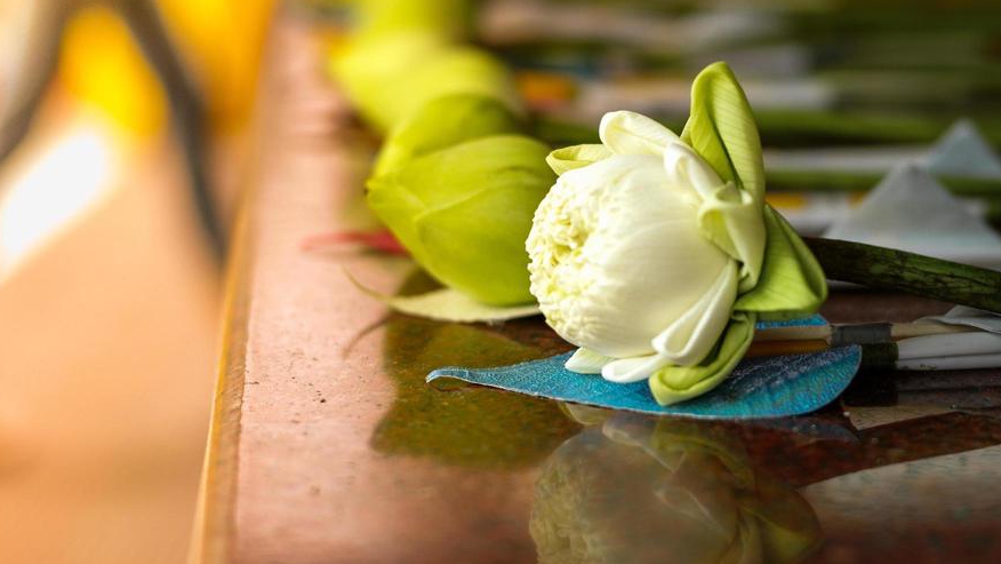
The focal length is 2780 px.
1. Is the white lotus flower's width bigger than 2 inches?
Yes
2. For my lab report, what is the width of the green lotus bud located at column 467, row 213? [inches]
~1.8 inches
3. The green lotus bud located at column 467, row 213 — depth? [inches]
~31.7 inches
